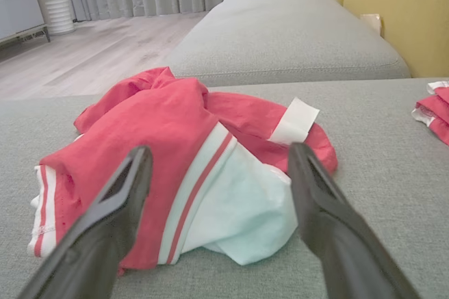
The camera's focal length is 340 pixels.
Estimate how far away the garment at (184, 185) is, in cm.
22.2
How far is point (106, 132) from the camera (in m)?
0.214
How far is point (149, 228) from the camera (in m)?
0.210
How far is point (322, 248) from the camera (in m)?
0.079
